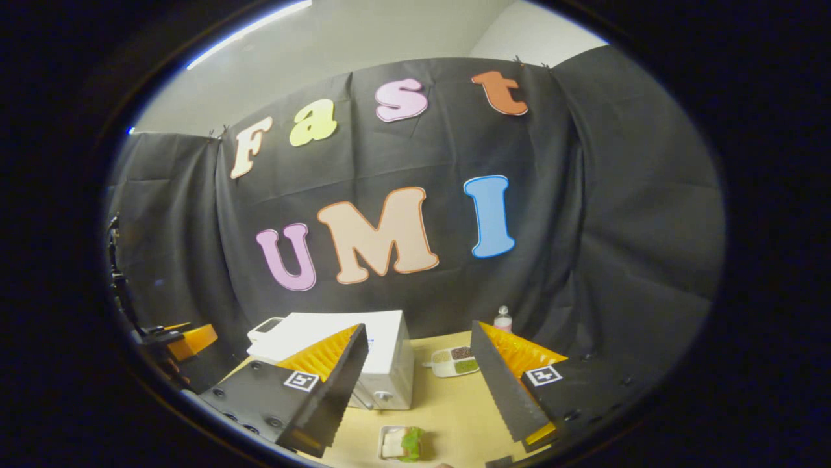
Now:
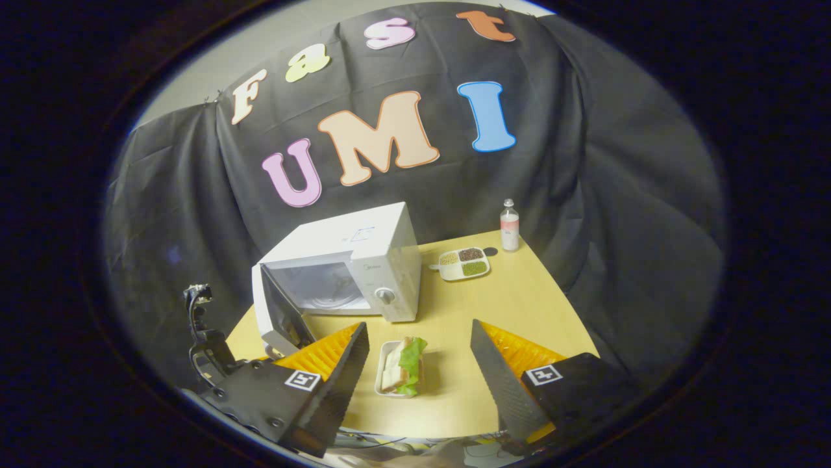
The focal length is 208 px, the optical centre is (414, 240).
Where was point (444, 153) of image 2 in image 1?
[443, 259]
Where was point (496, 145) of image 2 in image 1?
[495, 250]
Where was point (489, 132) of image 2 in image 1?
[490, 237]
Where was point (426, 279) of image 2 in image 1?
[419, 373]
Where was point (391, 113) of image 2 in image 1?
[394, 212]
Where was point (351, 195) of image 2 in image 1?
[347, 291]
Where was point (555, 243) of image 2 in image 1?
[544, 329]
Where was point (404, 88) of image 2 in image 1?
[409, 181]
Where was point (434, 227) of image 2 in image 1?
[428, 325]
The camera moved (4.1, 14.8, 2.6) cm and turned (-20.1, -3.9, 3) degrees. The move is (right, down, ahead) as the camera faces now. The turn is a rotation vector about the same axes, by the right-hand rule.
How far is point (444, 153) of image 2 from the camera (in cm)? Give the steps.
Match in image 1: (443, 259)
Lens distortion: too large to triangulate
Depth by eye ≈ 61.9 cm
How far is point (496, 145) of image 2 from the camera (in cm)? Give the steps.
Match in image 1: (495, 250)
Lens distortion: too large to triangulate
Depth by eye ≈ 58.6 cm
